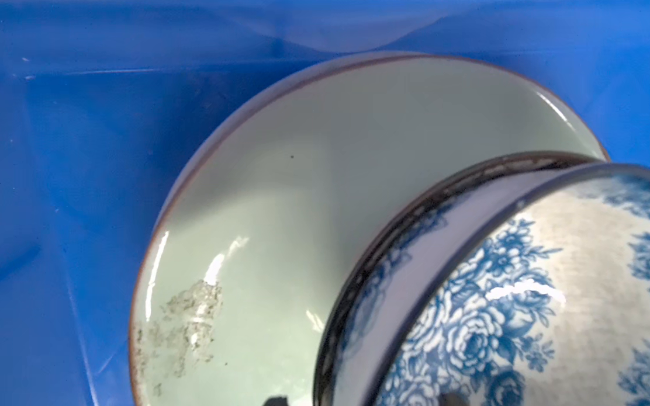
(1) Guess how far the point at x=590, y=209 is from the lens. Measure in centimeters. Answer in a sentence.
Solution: That's 10.2 centimetres.
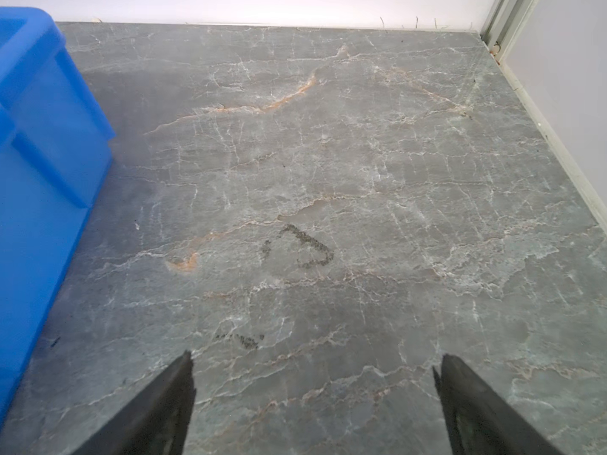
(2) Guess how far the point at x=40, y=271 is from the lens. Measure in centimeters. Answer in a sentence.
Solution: That's 16.9 centimetres.
